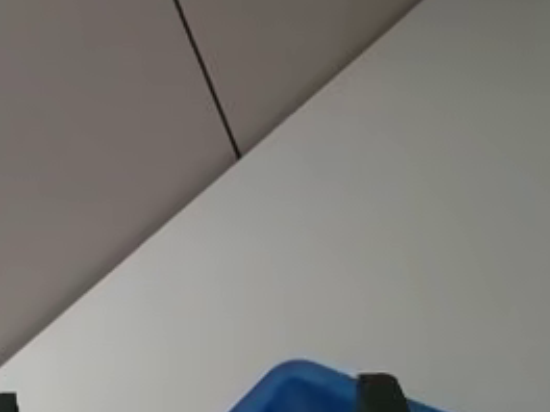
[request] Measure the point at column 365, row 313 to the point at column 232, row 273, straight line. (Unit: cm) No need to be exact.
[reply] 10
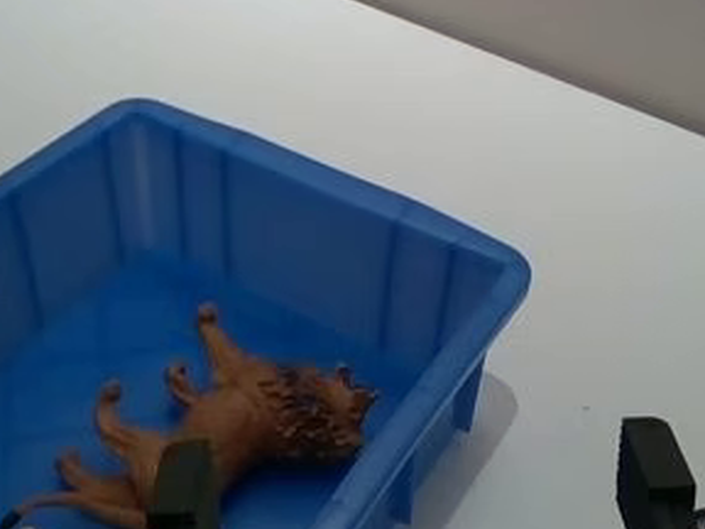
[request] Measure the point at column 194, row 189 to the point at column 294, row 393, straight line. (Unit: cm) No need to be exact.
[reply] 10
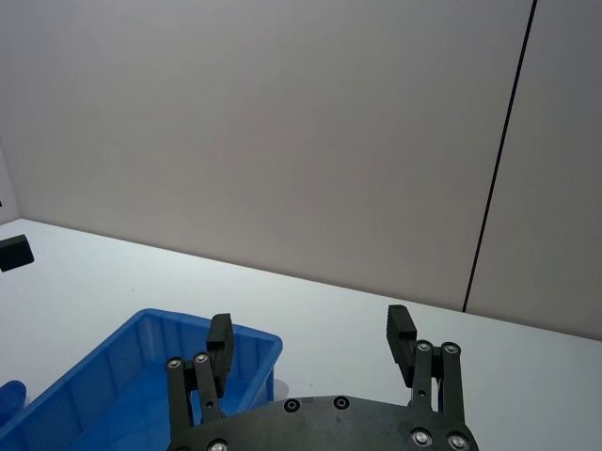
[request] Measure the point at column 65, row 109 to the point at column 306, row 341, straight line. (Unit: cm) No need to be exact.
[reply] 64
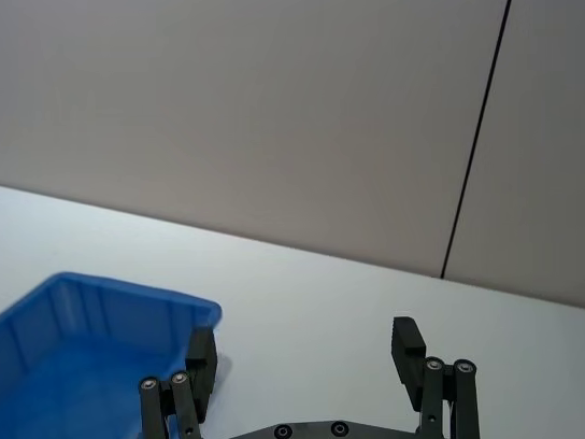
[request] Measure the point at column 550, row 0 to the point at column 537, row 358, straight line. (Unit: cm) No need to be exact.
[reply] 36
